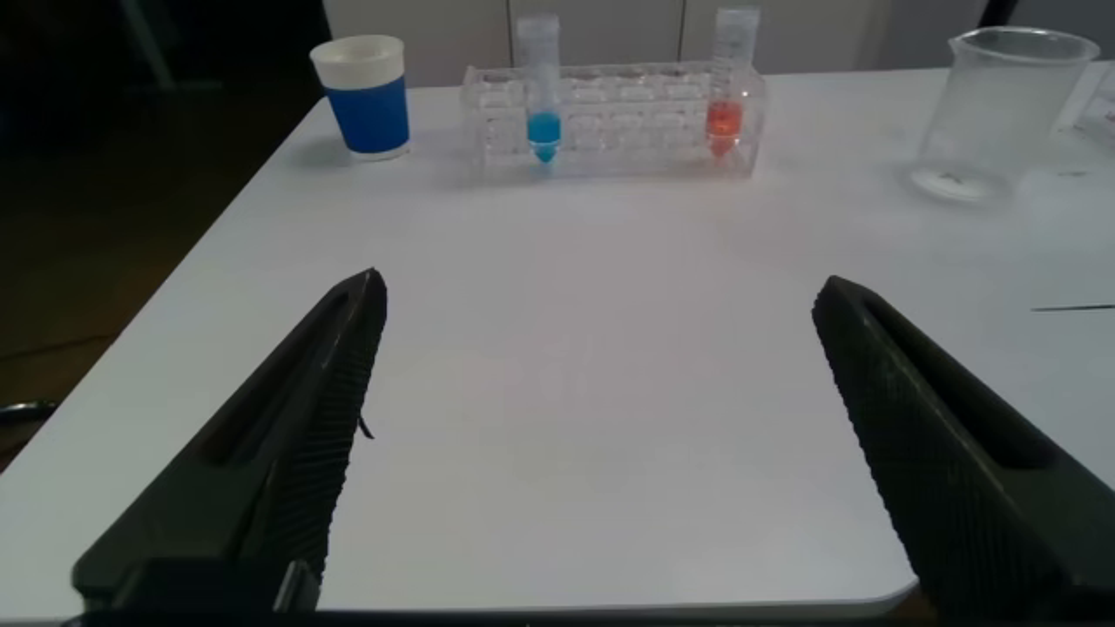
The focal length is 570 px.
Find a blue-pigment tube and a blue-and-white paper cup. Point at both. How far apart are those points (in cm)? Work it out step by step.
Blue-pigment tube: at (540, 26), depth ≈ 40.9 cm
Blue-and-white paper cup: at (358, 61), depth ≈ 45.1 cm
Gap in the image plane ≈ 14.8 cm
Depth gap = 45.1 − 40.9 = 4.2 cm
Straight-line distance = √(gap in the image plane² + depth gap²) = √(14.8² + 4.2²) = 15.4 cm
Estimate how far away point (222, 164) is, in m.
2.287
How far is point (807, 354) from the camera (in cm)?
31.3
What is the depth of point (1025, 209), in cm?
41.4
